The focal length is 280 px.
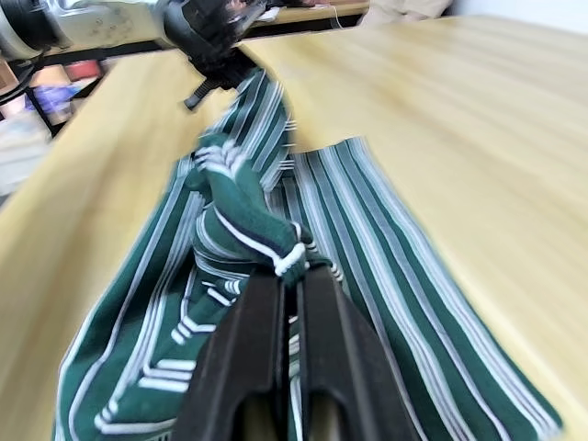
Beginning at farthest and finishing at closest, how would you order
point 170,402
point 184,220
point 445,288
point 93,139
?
point 93,139
point 184,220
point 445,288
point 170,402

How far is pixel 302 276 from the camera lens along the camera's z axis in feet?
0.253

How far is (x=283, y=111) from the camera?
259 millimetres

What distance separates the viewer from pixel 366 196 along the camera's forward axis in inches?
10.39

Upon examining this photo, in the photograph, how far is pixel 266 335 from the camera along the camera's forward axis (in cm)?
6.2

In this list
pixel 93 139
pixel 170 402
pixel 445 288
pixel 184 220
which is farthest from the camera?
pixel 93 139

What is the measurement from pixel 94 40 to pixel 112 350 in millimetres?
307

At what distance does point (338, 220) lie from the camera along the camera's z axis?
24.2cm

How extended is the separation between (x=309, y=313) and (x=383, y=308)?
0.129 metres

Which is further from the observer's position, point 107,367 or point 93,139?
point 93,139

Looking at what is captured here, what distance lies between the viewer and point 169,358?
157mm

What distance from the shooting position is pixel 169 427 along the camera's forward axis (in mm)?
134

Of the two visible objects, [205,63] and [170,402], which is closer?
[170,402]

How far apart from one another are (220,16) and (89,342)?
0.286 meters

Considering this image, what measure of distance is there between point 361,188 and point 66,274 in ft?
0.886

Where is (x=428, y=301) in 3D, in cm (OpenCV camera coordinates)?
(8.8, 4.1, 18.2)

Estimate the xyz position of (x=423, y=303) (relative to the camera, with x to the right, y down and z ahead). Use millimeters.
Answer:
(84, 42, 181)

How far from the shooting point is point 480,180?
0.889 ft

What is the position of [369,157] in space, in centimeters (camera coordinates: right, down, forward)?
(8.5, -9.1, 31.4)

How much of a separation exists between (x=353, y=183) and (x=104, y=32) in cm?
29.1

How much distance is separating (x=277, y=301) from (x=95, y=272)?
0.228 m

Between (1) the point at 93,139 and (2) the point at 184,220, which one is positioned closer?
(2) the point at 184,220

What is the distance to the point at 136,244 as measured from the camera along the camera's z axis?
240 mm
